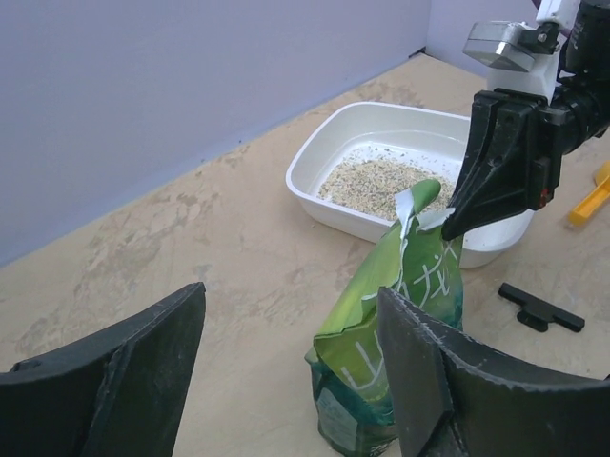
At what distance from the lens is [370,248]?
0.576 m

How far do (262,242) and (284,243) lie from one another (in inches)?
1.47

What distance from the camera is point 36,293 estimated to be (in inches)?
23.65

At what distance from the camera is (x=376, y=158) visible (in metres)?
0.705

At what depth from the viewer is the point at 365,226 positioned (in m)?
0.539

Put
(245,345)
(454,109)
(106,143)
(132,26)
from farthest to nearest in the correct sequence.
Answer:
1. (454,109)
2. (106,143)
3. (132,26)
4. (245,345)

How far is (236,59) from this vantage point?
0.715 meters

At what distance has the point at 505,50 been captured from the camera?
0.866ft

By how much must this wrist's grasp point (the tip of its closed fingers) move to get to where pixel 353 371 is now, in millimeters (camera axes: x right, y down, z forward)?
(38, 74, 110)

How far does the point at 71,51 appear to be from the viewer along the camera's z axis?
0.562 meters

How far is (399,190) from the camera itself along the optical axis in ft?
1.978

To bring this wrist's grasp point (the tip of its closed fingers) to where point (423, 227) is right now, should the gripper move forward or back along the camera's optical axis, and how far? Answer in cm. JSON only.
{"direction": "forward", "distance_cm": 15.4}

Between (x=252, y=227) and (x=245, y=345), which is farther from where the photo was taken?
(x=252, y=227)

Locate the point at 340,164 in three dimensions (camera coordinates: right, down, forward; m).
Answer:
(0.056, -0.128, 0.705)

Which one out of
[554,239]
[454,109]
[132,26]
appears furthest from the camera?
[454,109]

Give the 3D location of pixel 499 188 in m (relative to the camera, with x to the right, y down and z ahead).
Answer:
(0.162, -0.037, 0.317)

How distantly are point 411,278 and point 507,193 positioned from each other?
11.9 cm

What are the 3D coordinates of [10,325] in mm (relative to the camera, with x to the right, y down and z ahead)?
(-463, 145, 567)

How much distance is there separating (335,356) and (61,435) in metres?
0.201

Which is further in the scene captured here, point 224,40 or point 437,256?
point 224,40

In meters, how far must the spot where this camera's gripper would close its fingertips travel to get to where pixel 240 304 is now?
0.412

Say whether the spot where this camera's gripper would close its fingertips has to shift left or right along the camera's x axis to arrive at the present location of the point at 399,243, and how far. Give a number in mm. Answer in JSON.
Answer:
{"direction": "right", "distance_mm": 67}

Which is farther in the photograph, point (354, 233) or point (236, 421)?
point (354, 233)

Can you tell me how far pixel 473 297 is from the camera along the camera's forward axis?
0.502 m

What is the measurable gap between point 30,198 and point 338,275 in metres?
0.557

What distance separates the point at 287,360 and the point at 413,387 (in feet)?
1.324

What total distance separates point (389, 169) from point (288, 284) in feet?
0.906
